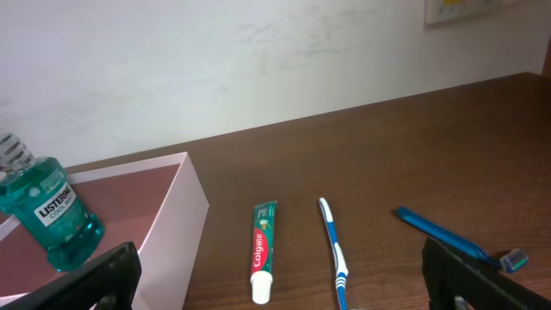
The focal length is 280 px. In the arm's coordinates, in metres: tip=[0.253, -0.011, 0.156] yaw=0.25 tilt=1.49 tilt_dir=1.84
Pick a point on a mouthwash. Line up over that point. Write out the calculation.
Mouthwash: pixel (47, 211)
Where the gripper would land: below the picture
Error right in the picture: about -0.283 m
Error up in the picture: about 0.176 m
Picture right, in the arm's axes = (cos(yaw), sin(yaw)) = (cos(0.25), sin(0.25)) = (0.969, 0.247)
Picture up, in the arm's axes = (-sin(yaw), cos(yaw)) = (-0.247, 0.969)
Move = error right * picture right + error up * picture up = -0.283 * (0.969, 0.247) + 0.176 * (-0.247, 0.969) = (-0.318, 0.101) m
Target = tip + move = (0.253, -0.011) + (-0.318, 0.101) = (-0.065, 0.090) m
Length of the move = sqrt((-0.318)^2 + 0.101^2) = 0.334 m
Lined up before moving (within 0.02 m)? 0.334 >= 0.02, so no
